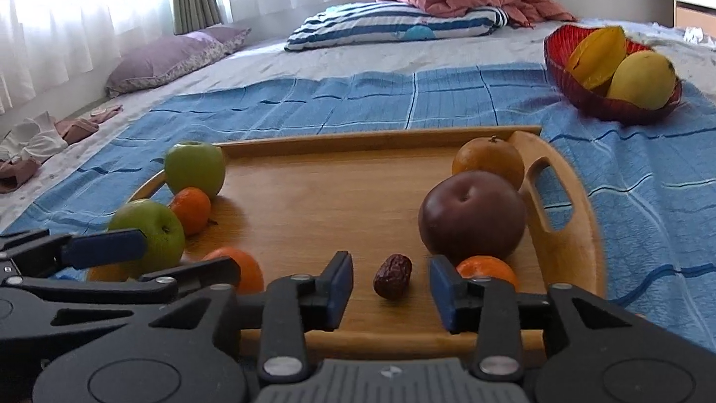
**Question:** Along whichever side is longest, how long is the small brown date at (393, 275) (cm)?
**Answer:** Probably 2.7 centimetres.

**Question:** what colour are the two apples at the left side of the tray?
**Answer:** green

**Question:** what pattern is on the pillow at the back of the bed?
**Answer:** blue and white stripes

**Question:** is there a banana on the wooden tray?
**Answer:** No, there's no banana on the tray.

**Question:** From the camera, how far is the red bowl at (611, 103) (cm)?
**Answer:** Maybe 39.5 centimetres.

**Question:** From this photo, how wide is the small brown date at (393, 275) (cm)?
**Answer:** roughly 1.9 centimetres

